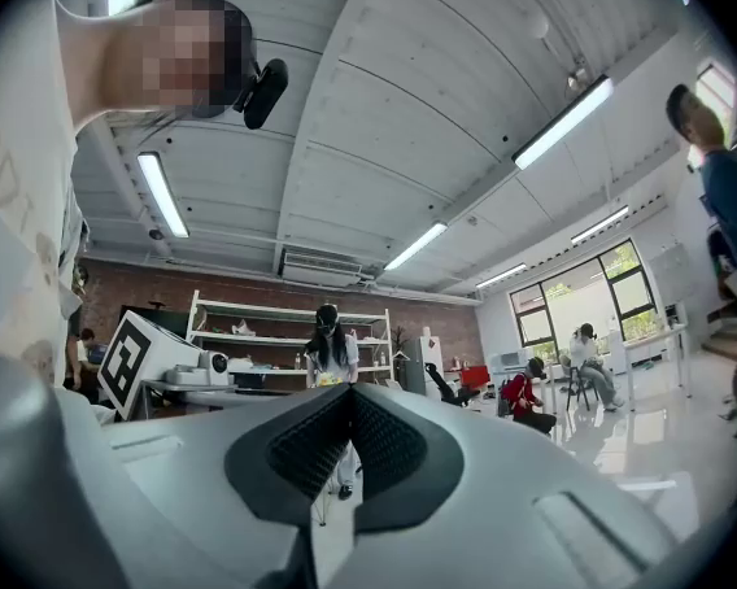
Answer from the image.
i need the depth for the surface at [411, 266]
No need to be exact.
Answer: 3.9 meters
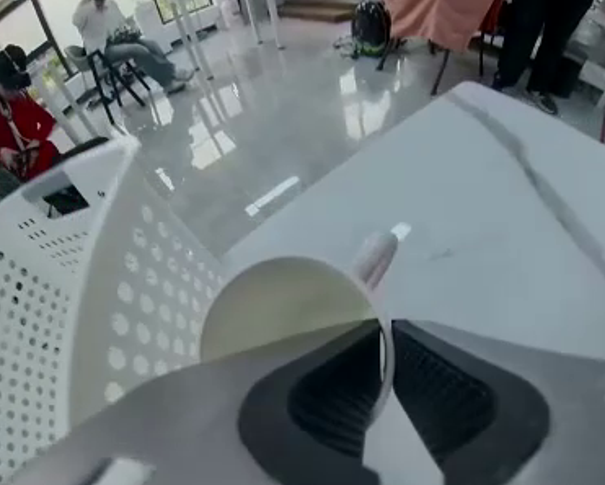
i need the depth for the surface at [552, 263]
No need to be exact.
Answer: 0.2 meters
